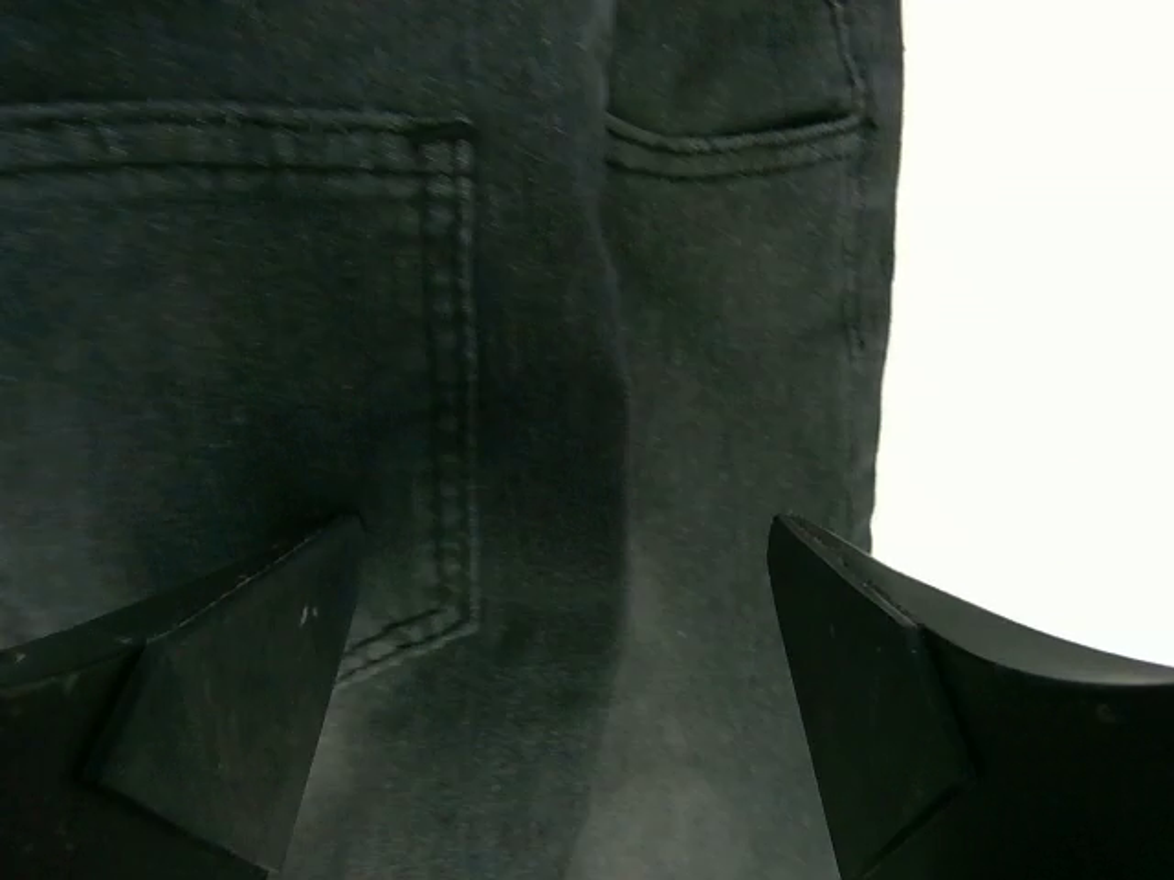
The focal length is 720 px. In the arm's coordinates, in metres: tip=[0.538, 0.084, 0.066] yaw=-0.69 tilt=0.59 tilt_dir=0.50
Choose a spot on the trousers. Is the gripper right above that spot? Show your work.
Trousers: at (510, 283)
Spot straight below the gripper: (533, 463)
Offset right in the image ≈ -0.006 m
Offset up in the image ≈ 0.048 m
Image right, in the arm's axes = (cos(yaw), sin(yaw)) = (cos(-0.69), sin(-0.69)) = (0.771, -0.637)
Image up, in the arm's axes = (-sin(yaw), cos(yaw)) = (0.637, 0.771)
Move = offset right × image right + offset up × image up = -0.006 × (0.771, -0.637) + 0.048 × (0.637, 0.771) = (0.026, 0.041) m
Target = tip + move = (0.538, 0.084) + (0.026, 0.041) = (0.564, 0.125) m
Distance to move = √(0.026² + 0.041²) = 0.049 m
Lined up (within 0.02 m)? 0.049 ≥ 0.02, so no
